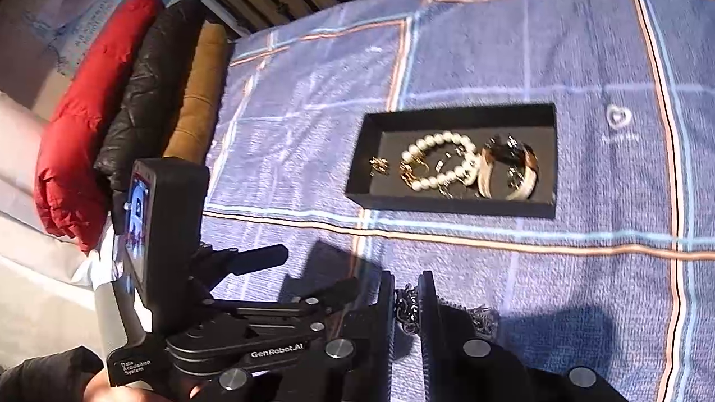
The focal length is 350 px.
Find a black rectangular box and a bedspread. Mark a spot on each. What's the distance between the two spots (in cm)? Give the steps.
Black rectangular box: at (387, 133), depth ≈ 38.8 cm
Bedspread: at (649, 281), depth ≈ 21.5 cm
Gap across the image ≈ 25.1 cm
Depth gap = 38.8 - 21.5 = 17.3 cm
Total distance = √(gap across the image² + depth gap²) = √(25.1² + 17.3²) = 30.5 cm
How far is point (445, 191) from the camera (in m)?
0.327
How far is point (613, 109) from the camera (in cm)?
28.4
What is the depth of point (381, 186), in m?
0.363
